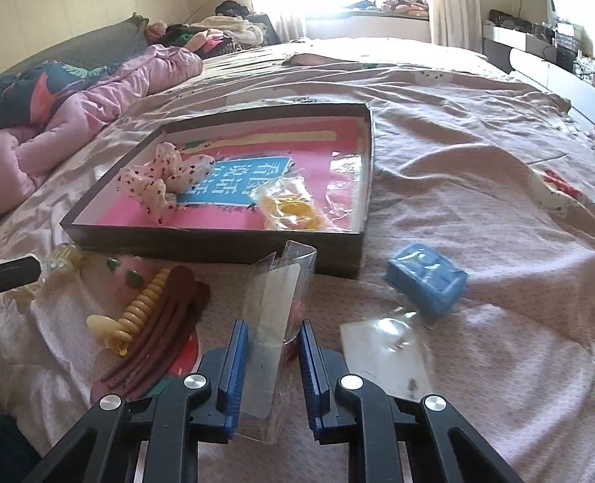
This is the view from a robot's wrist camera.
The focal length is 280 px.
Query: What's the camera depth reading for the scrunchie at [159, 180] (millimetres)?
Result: 242 millimetres.
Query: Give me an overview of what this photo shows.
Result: A black gripper reaches over a bed with a rumpled cover, where a shallow open box and several small items are laid out. Bedding and piled clothes are at the back left, and a bright window is behind the bed.
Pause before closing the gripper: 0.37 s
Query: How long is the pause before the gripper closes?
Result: 0.37 s
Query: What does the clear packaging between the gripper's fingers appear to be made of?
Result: Transparent plastic
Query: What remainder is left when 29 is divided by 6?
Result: Dividing 29 by 6 leaves a remainder of 5.
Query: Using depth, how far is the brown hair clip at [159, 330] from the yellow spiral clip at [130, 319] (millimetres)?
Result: 24 millimetres.
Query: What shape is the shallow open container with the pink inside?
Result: It is rectangular.
